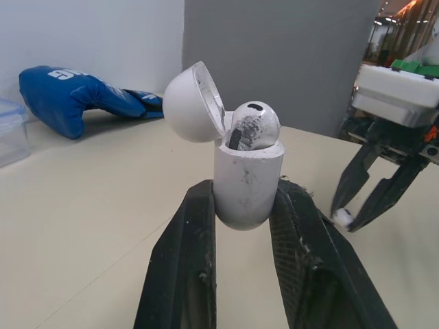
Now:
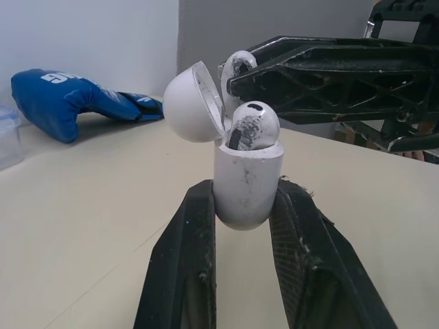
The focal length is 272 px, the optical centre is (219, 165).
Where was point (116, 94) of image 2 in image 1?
[122, 91]
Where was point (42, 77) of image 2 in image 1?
[49, 73]
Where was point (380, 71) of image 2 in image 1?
moved
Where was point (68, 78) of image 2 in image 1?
[74, 75]
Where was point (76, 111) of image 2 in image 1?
[82, 107]
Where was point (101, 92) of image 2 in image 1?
[107, 89]
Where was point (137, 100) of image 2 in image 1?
[142, 97]
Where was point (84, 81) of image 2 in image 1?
[90, 78]
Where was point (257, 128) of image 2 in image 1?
moved
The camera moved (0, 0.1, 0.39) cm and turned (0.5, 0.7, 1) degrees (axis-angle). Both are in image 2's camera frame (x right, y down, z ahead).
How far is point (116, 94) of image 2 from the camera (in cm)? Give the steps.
Same point in image 1: (122, 91)
Lens distortion: small
Corrected for the turn = (122, 91) rotated by (-0.5, -0.7, -1) degrees = (117, 95)
Shift in x = 117 - 116 = 1 px, too small to triangulate
Depth ≈ 52.8 cm
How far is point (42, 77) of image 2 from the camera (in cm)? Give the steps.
Same point in image 1: (49, 73)
Lens distortion: small
Corrected for the turn = (49, 73) rotated by (-0.5, -0.7, -1) degrees = (43, 78)
Shift in x = 43 - 42 = 1 px, too small to triangulate
Depth ≈ 44.2 cm
